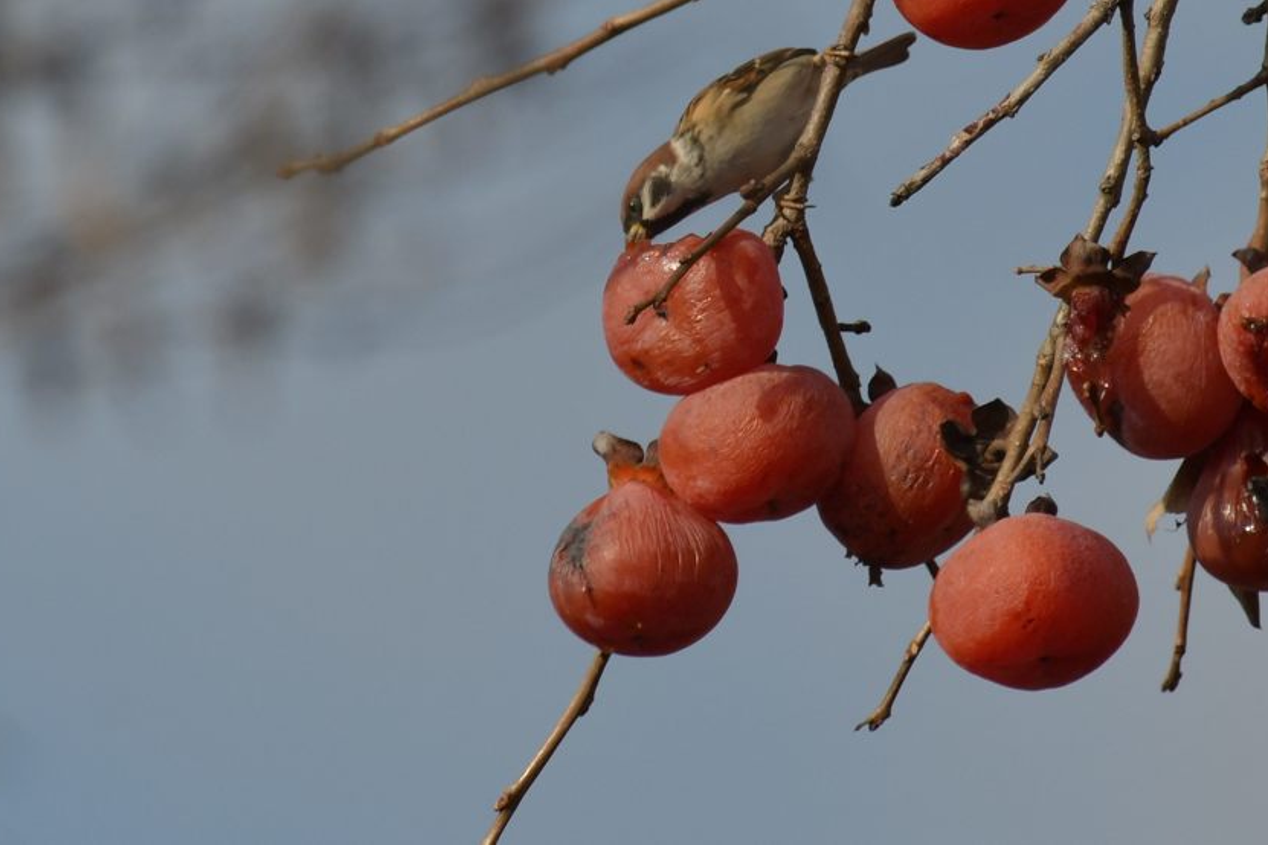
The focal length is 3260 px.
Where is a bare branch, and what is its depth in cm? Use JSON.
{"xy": [827, 316], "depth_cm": 116.3}
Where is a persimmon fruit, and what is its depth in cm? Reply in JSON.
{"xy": [1033, 601], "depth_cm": 103.9}
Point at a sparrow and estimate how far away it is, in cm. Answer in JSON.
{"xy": [737, 131], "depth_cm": 134.3}
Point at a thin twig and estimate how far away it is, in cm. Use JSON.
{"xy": [1134, 131], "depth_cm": 104.3}
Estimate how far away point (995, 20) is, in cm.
119.8
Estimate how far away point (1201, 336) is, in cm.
107.8
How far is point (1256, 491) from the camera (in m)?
1.062
